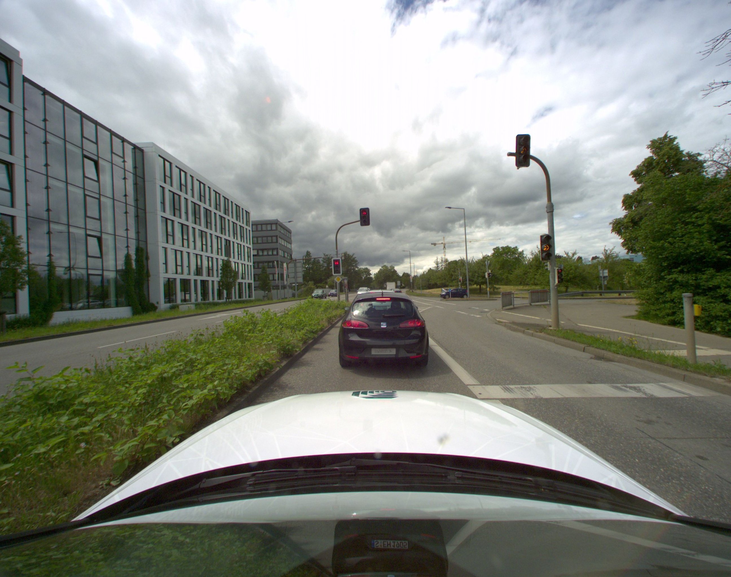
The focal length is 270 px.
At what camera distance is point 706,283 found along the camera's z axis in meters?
8.33

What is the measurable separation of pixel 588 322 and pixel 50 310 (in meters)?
34.4

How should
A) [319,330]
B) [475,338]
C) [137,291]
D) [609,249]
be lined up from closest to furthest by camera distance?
[475,338] → [319,330] → [137,291] → [609,249]

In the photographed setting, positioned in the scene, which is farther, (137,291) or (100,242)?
(137,291)

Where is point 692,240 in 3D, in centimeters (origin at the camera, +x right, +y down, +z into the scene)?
(1009, -143, 856)

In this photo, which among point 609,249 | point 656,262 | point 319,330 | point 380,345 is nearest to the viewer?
point 380,345

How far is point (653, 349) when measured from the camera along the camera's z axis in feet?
20.7

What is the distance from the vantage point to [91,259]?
2799 centimetres

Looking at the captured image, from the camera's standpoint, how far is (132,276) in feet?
92.9

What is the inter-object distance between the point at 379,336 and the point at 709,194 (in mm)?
11063

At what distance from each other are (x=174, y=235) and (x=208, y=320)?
25.2m

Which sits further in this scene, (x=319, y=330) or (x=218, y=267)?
(x=218, y=267)

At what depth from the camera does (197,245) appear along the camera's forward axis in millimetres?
37836

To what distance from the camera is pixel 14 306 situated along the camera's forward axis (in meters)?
18.4

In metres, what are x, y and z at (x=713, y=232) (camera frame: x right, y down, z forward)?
(11.49, -1.80, 9.17)

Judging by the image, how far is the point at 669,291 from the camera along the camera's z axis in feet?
33.5

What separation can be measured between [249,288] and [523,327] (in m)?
53.2

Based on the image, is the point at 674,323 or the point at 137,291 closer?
the point at 674,323

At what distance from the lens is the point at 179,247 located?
34.2 meters

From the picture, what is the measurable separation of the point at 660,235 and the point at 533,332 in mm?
7248

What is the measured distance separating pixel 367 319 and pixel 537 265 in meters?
51.6

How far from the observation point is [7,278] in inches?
551

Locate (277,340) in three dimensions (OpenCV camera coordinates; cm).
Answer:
(-204, 117, 599)
